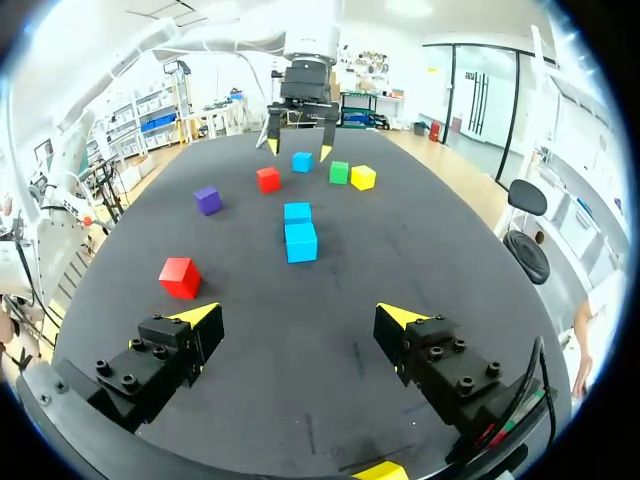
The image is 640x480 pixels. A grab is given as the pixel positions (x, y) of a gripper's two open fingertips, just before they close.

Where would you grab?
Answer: [[156, 283], [208, 298]]

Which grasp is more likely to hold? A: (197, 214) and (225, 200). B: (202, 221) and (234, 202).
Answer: A

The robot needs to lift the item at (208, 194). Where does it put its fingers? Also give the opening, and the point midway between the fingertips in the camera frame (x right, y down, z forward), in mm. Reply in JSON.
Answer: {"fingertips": [[193, 214], [223, 196]], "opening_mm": 57, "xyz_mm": [-149, -42, 300]}

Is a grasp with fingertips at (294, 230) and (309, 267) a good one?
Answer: Yes

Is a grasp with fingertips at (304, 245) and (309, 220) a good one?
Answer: No

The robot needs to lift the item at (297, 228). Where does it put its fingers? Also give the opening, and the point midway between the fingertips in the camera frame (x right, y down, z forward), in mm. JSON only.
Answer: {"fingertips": [[277, 250], [324, 245]], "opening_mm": 52, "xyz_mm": [-6, 17, 230]}

